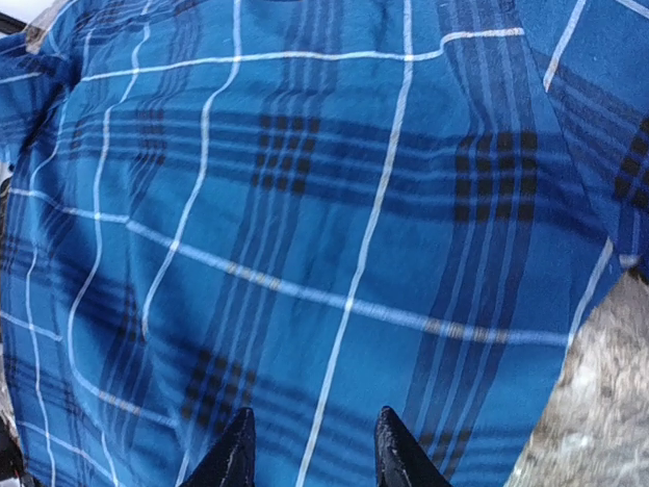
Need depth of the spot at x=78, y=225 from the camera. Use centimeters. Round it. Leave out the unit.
24
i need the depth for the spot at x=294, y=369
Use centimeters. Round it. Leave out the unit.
16
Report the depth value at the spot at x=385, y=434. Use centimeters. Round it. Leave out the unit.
8
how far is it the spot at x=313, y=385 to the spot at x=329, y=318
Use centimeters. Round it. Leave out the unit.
3
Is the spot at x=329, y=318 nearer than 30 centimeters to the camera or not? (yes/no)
yes
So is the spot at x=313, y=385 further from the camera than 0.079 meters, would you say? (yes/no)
yes
